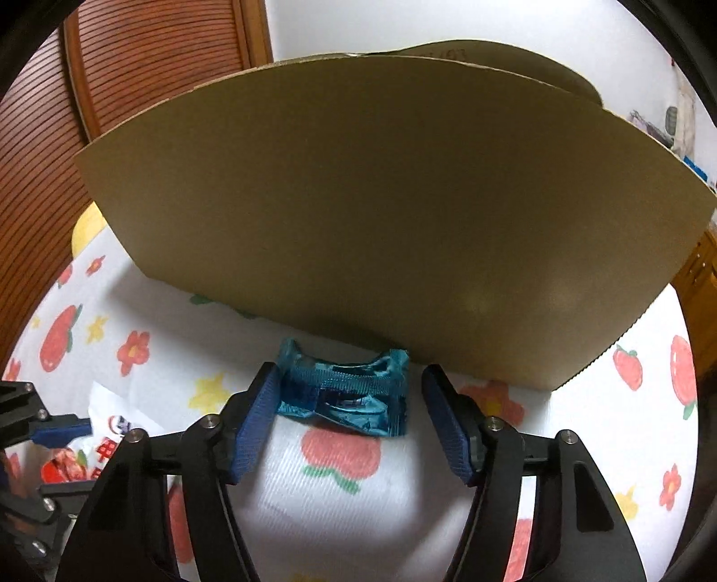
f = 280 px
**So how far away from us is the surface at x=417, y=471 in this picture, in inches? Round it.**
4 in from the camera.

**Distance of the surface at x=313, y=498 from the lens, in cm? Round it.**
Depth: 9 cm.

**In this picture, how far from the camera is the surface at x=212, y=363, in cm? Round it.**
Estimated at 14 cm.

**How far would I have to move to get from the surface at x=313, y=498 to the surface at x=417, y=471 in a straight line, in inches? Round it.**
Roughly 2 in in a straight line.

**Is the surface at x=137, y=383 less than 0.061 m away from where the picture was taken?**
No

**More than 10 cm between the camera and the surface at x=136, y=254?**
Yes

